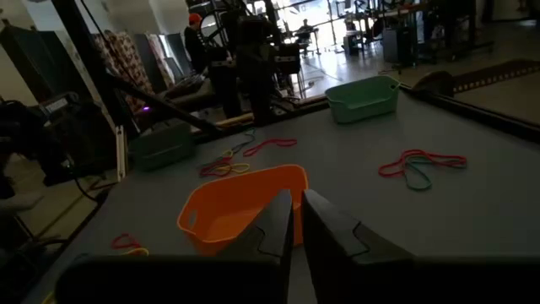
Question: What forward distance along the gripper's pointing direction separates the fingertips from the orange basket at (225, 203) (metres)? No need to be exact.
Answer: Looks like 0.25 metres.

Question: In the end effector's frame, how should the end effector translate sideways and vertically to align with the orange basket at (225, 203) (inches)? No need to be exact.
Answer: It's 3 inches to the left and 6 inches down.

